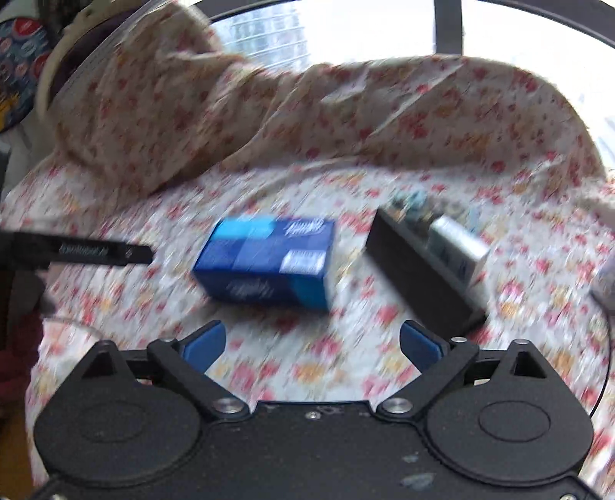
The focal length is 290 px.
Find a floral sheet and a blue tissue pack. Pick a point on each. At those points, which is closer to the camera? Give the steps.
Floral sheet: pixel (176, 136), depth ~ 56.0 cm
Blue tissue pack: pixel (268, 261), depth ~ 29.0 cm
Compare the depths: 29.0 < 56.0
Closer: blue tissue pack
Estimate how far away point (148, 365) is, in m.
0.078
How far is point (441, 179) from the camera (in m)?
0.451
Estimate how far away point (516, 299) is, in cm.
27.5
